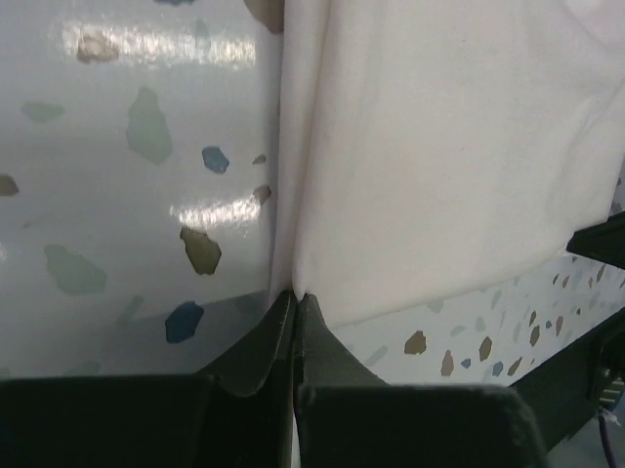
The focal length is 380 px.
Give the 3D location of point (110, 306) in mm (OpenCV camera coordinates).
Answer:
(-64, 22, 117)

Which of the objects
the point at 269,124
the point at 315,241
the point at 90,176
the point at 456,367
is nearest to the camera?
the point at 90,176

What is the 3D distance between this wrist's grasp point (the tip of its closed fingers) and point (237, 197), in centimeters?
4.6

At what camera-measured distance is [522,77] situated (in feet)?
0.658

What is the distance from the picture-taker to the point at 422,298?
0.197m

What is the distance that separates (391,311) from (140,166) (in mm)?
129

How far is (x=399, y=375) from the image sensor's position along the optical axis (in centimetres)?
21.1

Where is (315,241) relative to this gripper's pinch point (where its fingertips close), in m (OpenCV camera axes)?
(0.007, -0.023, 0.004)

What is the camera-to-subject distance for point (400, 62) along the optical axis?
0.511 ft

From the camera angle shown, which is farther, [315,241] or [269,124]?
[315,241]

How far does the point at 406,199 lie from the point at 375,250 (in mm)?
28

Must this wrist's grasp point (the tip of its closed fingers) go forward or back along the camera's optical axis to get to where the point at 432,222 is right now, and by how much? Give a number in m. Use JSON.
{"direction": "forward", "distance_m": 0.042}

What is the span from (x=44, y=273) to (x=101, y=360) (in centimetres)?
3.3

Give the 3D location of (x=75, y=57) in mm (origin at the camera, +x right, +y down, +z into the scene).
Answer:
(-63, -46, 97)

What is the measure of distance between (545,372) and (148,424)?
14.94 inches

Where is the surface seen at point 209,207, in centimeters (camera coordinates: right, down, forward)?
(-3.6, -1.0, 12.6)

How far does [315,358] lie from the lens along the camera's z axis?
83 millimetres

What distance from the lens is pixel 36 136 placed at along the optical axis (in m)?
0.096

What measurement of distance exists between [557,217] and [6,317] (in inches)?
11.52

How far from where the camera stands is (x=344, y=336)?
17.8 cm

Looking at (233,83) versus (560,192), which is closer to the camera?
(233,83)

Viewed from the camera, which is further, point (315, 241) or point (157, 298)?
point (315, 241)

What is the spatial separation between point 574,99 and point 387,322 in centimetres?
18.2

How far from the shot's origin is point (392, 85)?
6.14 inches

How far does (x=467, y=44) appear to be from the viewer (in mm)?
172

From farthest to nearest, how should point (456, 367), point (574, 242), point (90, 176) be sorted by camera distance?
point (574, 242) > point (456, 367) > point (90, 176)

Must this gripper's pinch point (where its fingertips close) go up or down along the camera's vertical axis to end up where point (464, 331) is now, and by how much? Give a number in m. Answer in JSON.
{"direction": "down", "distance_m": 0.034}
